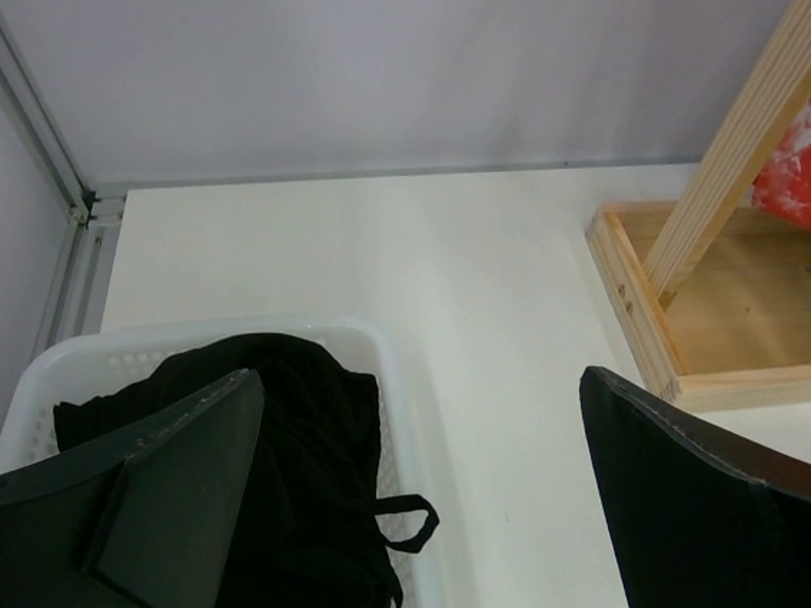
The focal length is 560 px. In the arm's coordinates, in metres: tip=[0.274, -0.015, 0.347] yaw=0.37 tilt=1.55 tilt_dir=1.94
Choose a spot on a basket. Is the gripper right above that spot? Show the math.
Basket: at (366, 336)
Where the gripper would land: (395, 589)
Gap right in the picture: about -0.027 m
Gap up in the picture: about 0.178 m
Picture right, in the arm's axes = (cos(yaw), sin(yaw)) = (cos(0.37), sin(0.37)) = (0.932, 0.362)
Picture up, in the arm's axes = (-sin(yaw), cos(yaw)) = (-0.362, 0.932)
Move = gap right * picture right + gap up * picture up = -0.027 * (0.932, 0.362) + 0.178 * (-0.362, 0.932) = (-0.090, 0.156) m
Target = tip + move = (0.274, -0.015) + (-0.090, 0.156) = (0.184, 0.141) m
Length of the move = sqrt((-0.090)^2 + 0.156^2) = 0.180 m
Lined up (within 0.02 m)? 0.180 >= 0.02, so no
